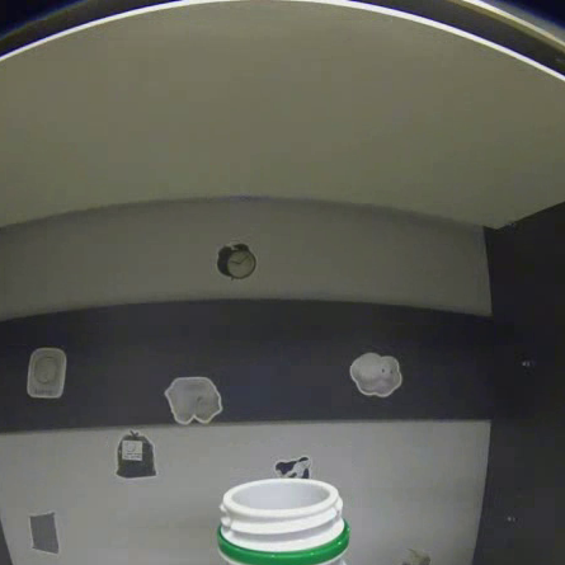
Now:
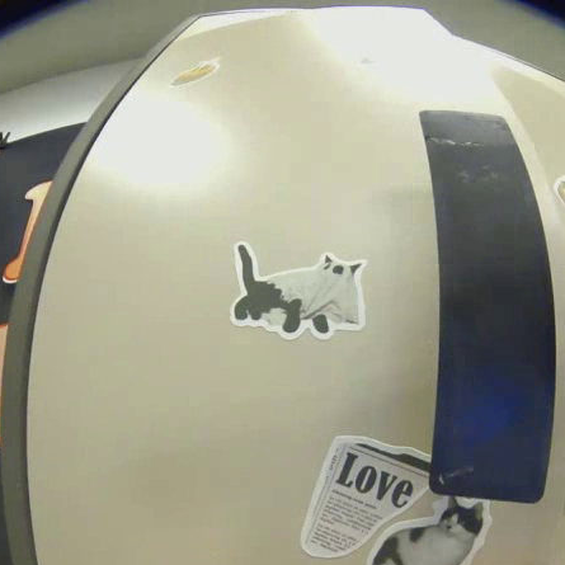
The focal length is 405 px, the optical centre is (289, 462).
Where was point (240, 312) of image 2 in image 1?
out of view
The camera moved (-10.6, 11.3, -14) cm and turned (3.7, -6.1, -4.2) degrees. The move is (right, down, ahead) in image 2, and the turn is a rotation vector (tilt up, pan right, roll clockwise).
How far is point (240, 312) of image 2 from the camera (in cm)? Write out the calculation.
In image 1: out of view, so can't triangulate
Depth ≈ 14.4 cm
